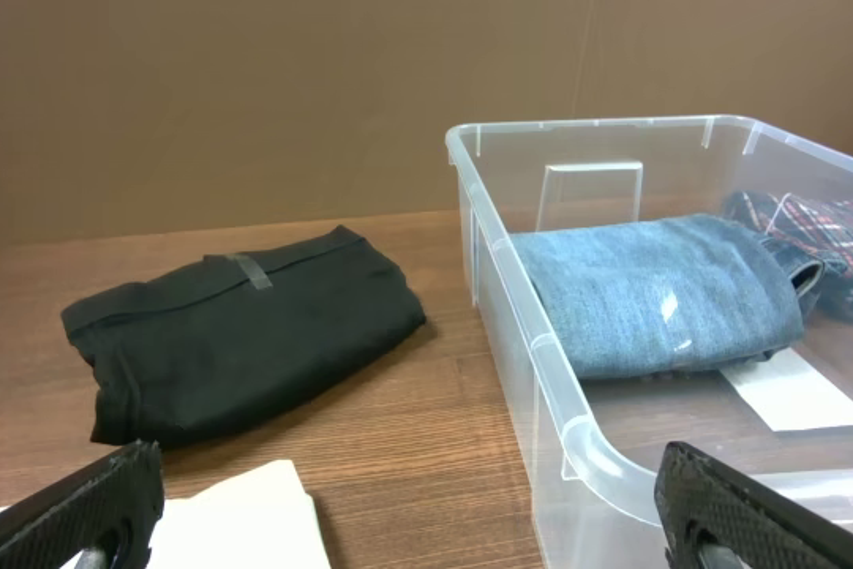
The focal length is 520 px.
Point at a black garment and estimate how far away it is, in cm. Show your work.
Location: (210, 346)
Edges: (100, 384), (404, 283)
Size in the image = sqrt((404 - 100)^2 + (384 - 283)^2) = 320 px
Real size ≈ 22.2 cm
Distance from the camera = focal length * real size / size in the image = 520 * 22.2 / 320 = 36.1 cm
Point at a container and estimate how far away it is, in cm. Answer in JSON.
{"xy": [561, 174], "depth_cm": 46.7}
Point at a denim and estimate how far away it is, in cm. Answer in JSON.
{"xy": [681, 293], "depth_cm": 34.5}
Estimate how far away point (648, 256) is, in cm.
38.6
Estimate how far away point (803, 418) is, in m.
0.324
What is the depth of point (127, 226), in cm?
59.5
